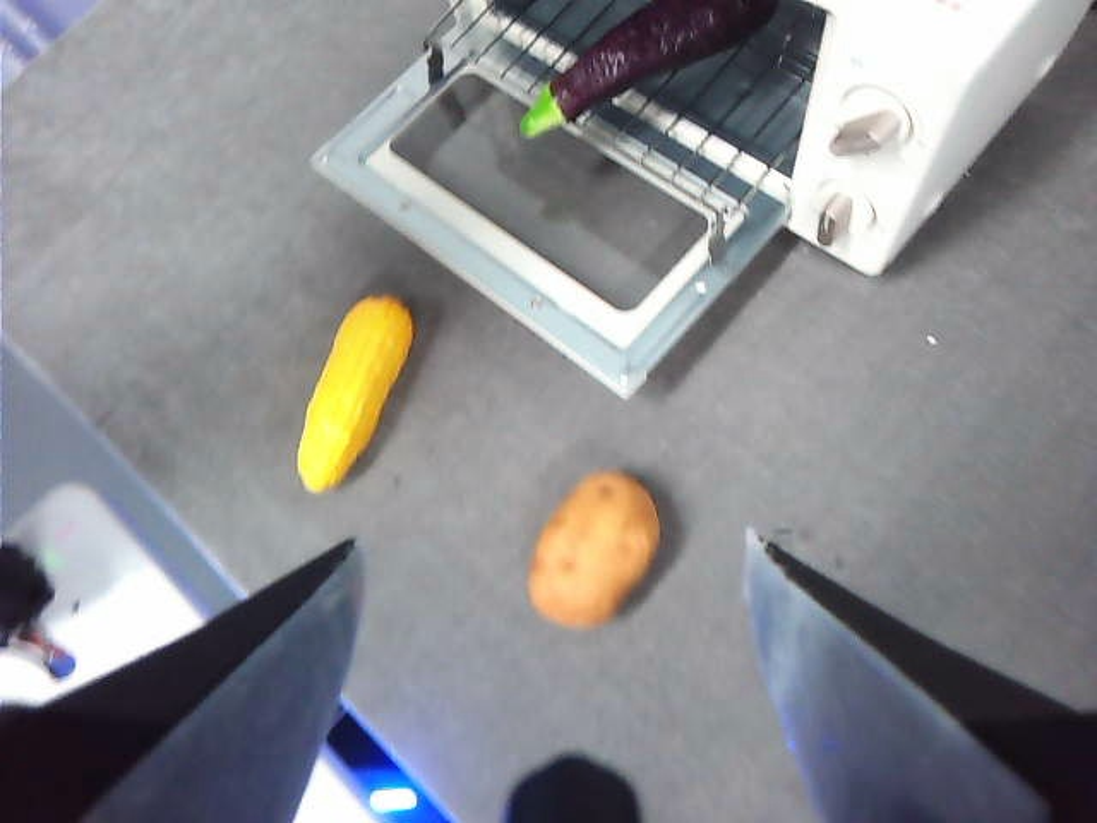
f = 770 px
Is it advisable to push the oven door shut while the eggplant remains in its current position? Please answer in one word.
No

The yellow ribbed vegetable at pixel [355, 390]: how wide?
~0.045m

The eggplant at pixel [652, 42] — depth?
~0.448m

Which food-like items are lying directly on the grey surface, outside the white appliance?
A yellow, ribbed, elongated vegetable and a brown potato are lying on the grey surface.

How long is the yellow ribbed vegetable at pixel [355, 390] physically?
~0.136m

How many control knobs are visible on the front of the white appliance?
Two control knobs are visible.

